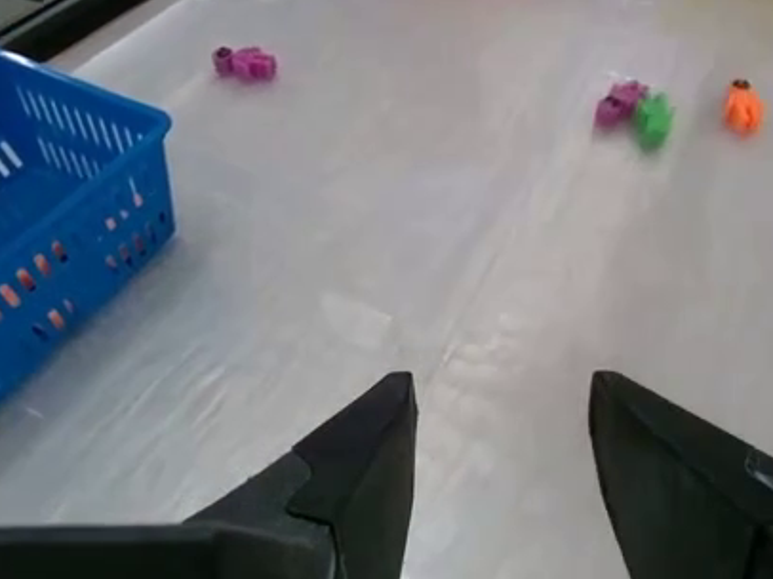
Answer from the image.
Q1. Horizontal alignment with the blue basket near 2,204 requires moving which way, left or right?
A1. Left

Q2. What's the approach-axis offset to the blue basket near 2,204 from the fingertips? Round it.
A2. 0.16 m

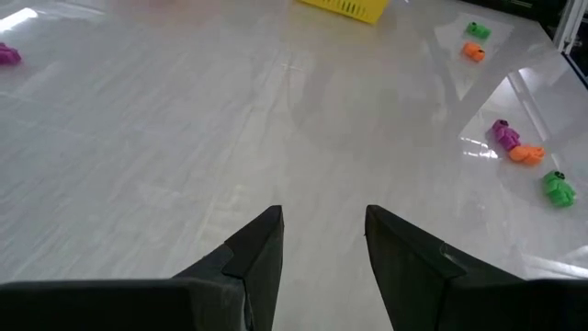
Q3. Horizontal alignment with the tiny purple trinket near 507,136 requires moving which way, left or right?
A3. Right

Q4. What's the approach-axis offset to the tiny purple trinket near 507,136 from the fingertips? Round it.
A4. 0.18 m

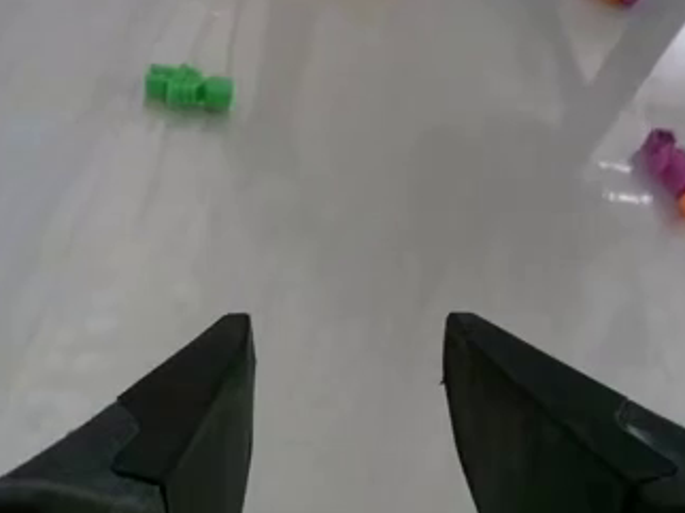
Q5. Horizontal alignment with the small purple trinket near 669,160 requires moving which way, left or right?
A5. Right

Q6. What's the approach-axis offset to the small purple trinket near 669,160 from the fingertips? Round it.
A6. 0.20 m

